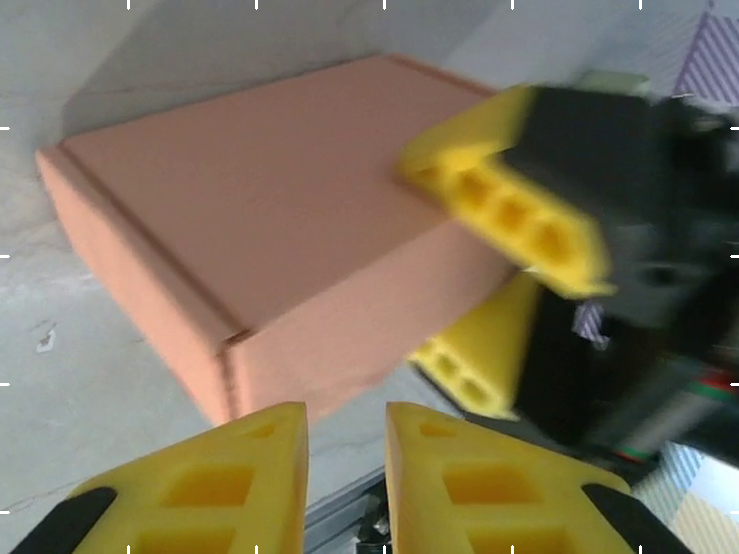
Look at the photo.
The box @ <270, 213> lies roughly 0.061 m from the fingertips.
